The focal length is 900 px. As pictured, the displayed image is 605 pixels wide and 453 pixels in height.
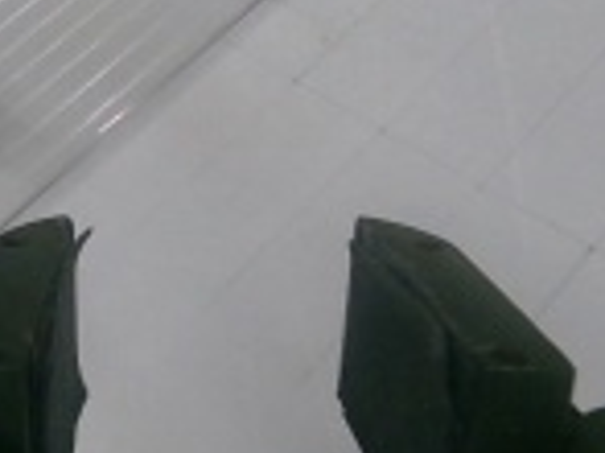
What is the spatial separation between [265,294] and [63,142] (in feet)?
0.250

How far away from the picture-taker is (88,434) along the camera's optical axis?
20.0 cm

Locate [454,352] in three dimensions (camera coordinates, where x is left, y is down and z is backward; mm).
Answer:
(-13, 11, -84)

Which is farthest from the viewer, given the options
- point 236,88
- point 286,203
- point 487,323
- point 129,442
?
point 236,88

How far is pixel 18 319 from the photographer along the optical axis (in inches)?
3.19

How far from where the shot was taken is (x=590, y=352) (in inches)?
8.25

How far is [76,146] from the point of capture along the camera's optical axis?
246mm

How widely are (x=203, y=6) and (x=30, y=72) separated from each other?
0.184ft

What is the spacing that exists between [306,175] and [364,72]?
1.51 inches

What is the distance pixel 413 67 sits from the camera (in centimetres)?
25.8

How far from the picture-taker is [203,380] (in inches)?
8.16

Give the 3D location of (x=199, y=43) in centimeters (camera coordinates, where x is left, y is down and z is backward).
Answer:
(3.1, -5.4, -26.6)

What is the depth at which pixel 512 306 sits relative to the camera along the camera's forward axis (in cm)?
9.0

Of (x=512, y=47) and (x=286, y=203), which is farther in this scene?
(x=512, y=47)

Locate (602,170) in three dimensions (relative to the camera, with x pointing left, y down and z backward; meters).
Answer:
(-0.072, -0.013, -0.237)

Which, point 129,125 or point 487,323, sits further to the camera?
point 129,125

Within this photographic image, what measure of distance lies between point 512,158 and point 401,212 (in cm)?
3.2

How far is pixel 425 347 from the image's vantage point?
8.9cm

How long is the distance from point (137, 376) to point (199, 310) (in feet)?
0.074

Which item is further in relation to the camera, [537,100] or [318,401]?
[537,100]

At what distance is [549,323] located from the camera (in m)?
0.214

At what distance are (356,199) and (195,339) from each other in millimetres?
55

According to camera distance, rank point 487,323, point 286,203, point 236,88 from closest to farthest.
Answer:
point 487,323
point 286,203
point 236,88
